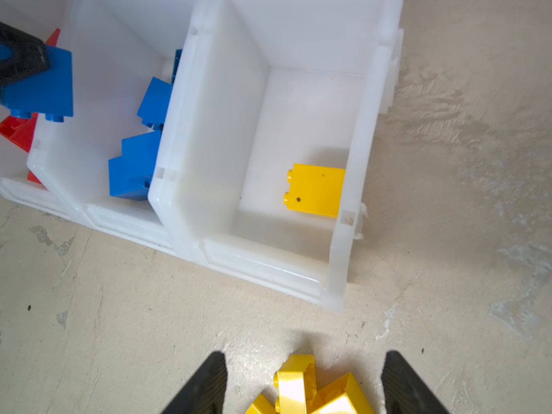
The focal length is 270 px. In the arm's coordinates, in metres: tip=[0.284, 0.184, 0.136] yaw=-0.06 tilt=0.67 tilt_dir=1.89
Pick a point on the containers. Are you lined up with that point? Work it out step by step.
Containers: at (258, 267)
Going straight down, the gripper lands at: (346, 308)
Offset right in the picture ~ -0.055 m
Offset up in the picture ~ 0.030 m
Picture right, in the arm's axes = (cos(yaw), sin(yaw)) = (cos(-0.06), sin(-0.06)) = (0.998, -0.060)
Picture up, in the arm's axes = (-sin(yaw), cos(yaw)) = (0.060, 0.998)
Move = offset right * picture right + offset up * picture up = -0.055 * (0.998, -0.060) + 0.030 * (0.060, 0.998) = (-0.053, 0.033) m
New position = tip + move = (0.284, 0.184) + (-0.053, 0.033) = (0.231, 0.217) m
Distance to move = sqrt((-0.053)**2 + 0.033**2) = 0.062 m
Lined up (within 0.02 m)? 0.062 >= 0.02, so no
